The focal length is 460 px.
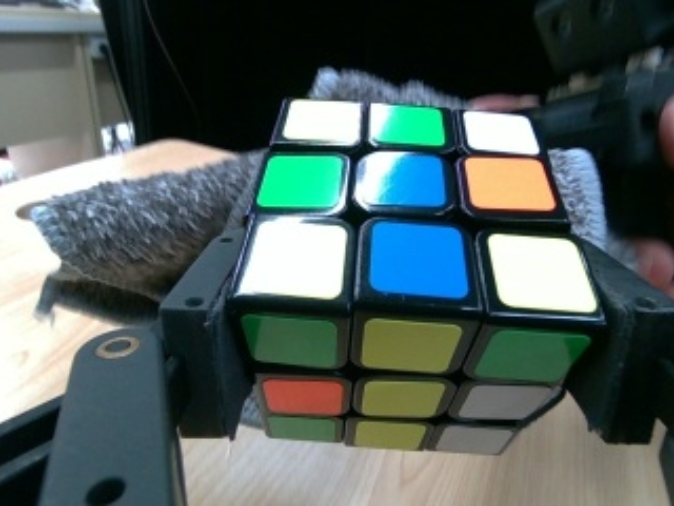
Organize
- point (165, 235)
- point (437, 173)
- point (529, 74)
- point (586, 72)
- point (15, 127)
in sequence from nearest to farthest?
point (437, 173) → point (165, 235) → point (586, 72) → point (529, 74) → point (15, 127)

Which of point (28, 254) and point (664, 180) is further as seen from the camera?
point (28, 254)

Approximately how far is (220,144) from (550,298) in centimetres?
155.0

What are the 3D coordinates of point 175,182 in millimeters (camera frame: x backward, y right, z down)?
(-149, -52, -23)

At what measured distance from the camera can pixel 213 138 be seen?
1515mm

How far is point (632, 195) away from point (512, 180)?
89 mm

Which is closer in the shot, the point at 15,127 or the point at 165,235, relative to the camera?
the point at 165,235

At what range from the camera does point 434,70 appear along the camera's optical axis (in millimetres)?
1138

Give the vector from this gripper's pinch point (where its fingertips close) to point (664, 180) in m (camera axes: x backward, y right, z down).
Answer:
(-0.043, 0.101, -0.027)

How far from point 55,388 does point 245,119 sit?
1.311 metres

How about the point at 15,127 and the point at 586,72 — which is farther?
the point at 15,127

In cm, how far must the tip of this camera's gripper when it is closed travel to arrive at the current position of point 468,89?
113.3

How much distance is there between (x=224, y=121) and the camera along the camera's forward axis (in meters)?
1.478

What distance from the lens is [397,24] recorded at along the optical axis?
112.9 cm

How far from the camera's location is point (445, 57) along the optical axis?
43.77 inches

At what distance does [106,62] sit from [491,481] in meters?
1.933

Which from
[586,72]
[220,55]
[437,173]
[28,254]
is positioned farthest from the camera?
[220,55]

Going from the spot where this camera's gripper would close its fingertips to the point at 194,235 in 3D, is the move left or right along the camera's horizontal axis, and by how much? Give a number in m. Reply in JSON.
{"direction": "left", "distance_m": 0.058}

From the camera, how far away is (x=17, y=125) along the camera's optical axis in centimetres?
155.2

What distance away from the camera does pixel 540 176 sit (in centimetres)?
8.9

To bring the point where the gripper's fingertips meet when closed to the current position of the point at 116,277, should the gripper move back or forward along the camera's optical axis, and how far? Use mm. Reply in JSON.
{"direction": "forward", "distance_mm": 35}

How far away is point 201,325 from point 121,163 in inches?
21.74

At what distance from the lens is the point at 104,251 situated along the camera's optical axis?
141mm

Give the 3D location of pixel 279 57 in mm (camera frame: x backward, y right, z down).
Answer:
(-1312, -165, -558)

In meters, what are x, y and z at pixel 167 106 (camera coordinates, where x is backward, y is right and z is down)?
(-1.447, -0.531, -0.460)

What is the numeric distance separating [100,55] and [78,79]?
0.115 m

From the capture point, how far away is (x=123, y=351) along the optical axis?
0.234 ft
